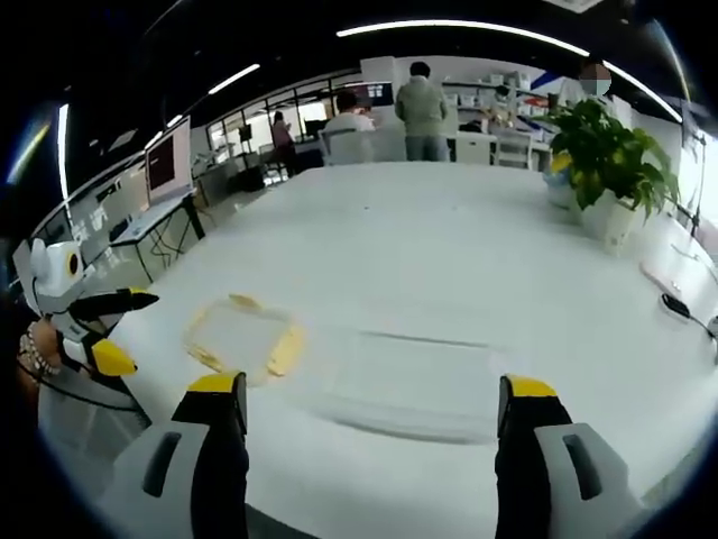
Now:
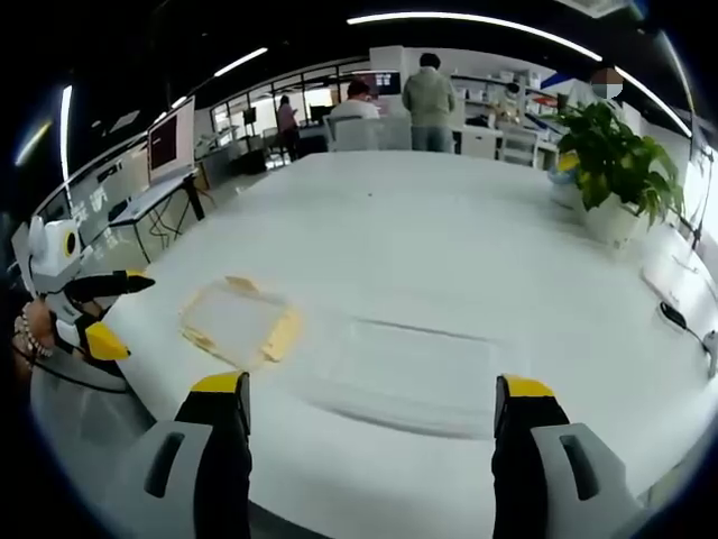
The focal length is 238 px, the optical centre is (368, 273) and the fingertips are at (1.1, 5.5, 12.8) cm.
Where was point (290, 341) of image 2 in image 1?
[294, 356]
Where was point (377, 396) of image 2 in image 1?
[381, 407]
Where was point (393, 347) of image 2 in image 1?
[395, 358]
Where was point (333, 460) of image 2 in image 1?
[339, 470]
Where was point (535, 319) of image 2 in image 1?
[535, 322]
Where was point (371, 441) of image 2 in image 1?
[377, 450]
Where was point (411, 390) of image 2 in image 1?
[414, 399]
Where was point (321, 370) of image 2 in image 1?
[325, 383]
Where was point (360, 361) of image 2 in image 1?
[363, 372]
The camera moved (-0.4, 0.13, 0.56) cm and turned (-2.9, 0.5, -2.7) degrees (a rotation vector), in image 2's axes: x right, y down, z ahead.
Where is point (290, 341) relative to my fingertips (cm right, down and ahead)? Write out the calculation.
Same point in image 1: (294, 356)
Lens distortion: small
Without the rotation = (294, 356) rotated by (2.9, -0.5, 2.7) degrees = (289, 339)
Shift in y = 339 - 341 = -2 px, too small to triangulate
Depth ≈ 25.0 cm
Right of the camera ≈ -8.8 cm
Down from the camera ≈ 7.6 cm
Offset = (right, down, depth) - fingertips = (-8.8, 7.6, 25.0) - (1.1, 5.5, 12.8) = (-9.9, 2.1, 12.2) cm
Between the fingers? no
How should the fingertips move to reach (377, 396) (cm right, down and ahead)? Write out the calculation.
Same point in image 1: (381, 407)
Lens distortion: too large to triangulate
Depth ≈ 19.6 cm
Right of the camera ≈ 0.8 cm
Down from the camera ≈ 11.2 cm
Offset = (right, down, depth) - fingertips = (0.8, 11.2, 19.6) - (1.1, 5.5, 12.8) = (-0.3, 5.7, 6.8) cm
Between the fingers? no
